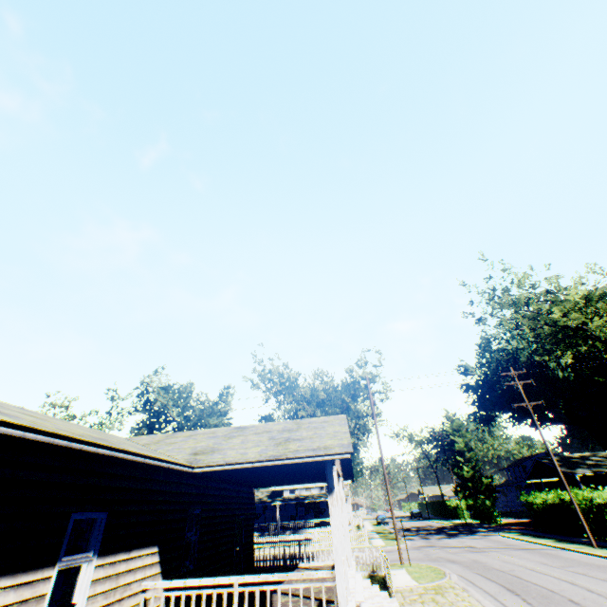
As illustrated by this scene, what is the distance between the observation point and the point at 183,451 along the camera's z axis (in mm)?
10164

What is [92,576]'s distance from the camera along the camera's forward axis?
6.17 metres

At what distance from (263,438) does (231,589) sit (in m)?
4.09

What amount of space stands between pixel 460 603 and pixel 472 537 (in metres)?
23.6

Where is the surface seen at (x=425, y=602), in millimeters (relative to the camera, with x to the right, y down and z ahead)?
(4646, 11408, 11570)

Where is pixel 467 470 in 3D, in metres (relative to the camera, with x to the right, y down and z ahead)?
(30.44, 31.15, 56.47)

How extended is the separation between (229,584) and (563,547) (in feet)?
72.0

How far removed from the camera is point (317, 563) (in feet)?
49.1

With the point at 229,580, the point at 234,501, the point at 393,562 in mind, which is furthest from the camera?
the point at 393,562

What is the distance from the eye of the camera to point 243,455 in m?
8.75

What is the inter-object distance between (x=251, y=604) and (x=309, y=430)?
5.28 meters

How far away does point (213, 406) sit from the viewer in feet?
261

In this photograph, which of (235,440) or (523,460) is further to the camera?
(523,460)

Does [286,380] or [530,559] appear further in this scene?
[286,380]

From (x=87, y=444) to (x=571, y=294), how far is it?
40.3 meters

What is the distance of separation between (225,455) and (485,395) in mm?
82070

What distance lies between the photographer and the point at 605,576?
13211 millimetres

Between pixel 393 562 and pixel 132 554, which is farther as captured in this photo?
pixel 393 562

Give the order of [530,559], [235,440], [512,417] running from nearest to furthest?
[235,440], [530,559], [512,417]

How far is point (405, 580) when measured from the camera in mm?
14781

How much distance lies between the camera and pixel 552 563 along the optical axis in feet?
53.3

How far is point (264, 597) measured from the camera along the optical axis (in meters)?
10.1

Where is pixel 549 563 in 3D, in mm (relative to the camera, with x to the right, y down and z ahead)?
(13203, 13966, 16281)
